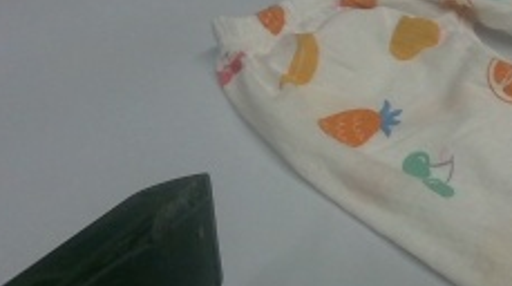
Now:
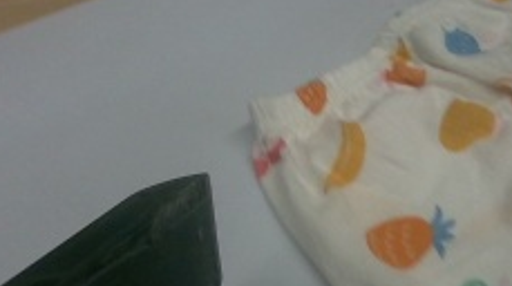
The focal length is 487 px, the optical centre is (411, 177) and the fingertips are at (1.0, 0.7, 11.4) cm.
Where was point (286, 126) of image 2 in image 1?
[247, 42]
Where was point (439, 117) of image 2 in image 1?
[389, 33]
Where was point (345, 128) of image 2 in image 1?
[300, 38]
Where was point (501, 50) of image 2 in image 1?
out of view
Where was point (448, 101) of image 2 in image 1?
[397, 19]
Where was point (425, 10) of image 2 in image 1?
out of view
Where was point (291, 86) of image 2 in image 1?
[252, 11]
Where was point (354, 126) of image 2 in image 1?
[308, 36]
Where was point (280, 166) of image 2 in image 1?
[241, 72]
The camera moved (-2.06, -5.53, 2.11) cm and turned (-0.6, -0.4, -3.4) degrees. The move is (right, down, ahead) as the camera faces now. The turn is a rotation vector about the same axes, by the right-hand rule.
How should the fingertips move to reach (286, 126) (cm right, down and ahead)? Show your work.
Match in image 1: (247, 42)
Lens distortion: small
Without the rotation = (247, 42) rotated by (0.6, 0.4, 3.4) degrees = (259, 27)
Shift in y = 27 - 126 = -99 px
Pixels from centre = 27 - 177 = -150 px
Depth = (focal length · move down - pixels from centre · move ahead) / shift = (487 · (-5.53) - (-150) · 2.11) / (-99) = (-2693.11 - (-316.5)) / (-99) = -2376.61 / (-99) = 24.0 cm
Right of the camera = (x - centre x) · depth / focal length = (286 - 411) · 24.0 / 487 = -6.2 cm
Down from the camera = (y - centre y) · depth / focal length = (126 - 177) · 24.0 / 487 = -2.5 cm
From the fingertips = (right, down, depth) - fingertips = (-6.2, -2.5, 24.0) - (1.0, 0.7, 11.4) = (-7.2, -3.2, 12.6) cm
Between the fingers? no
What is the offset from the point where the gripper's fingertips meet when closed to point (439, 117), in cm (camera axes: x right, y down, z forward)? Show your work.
Match in image 1: (389, 33)
Lens distortion: small
Without the rotation = (389, 33) rotated by (0.6, 0.4, 3.4) degrees = (401, 27)
Shift in y = 27 - 117 = -90 px
Pixels from centre = 27 - 177 = -150 px
Depth = (focal length · move down - pixels from centre · move ahead) / shift = (487 · (-5.53) - (-150) · 2.11) / (-90) = (-2693.11 - (-316.5)) / (-90) = -2376.61 / (-90) = 26.4 cm
Right of the camera = (x - centre x) · depth / focal length = (439 - 411) · 26.4 / 487 = 1.5 cm
Down from the camera = (y - centre y) · depth / focal length = (117 - 177) · 26.4 / 487 = -3.3 cm
From the fingertips = (right, down, depth) - fingertips = (1.5, -3.3, 26.4) - (1.0, 0.7, 11.4) = (0.5, -4.0, 15.0) cm
Between the fingers? no
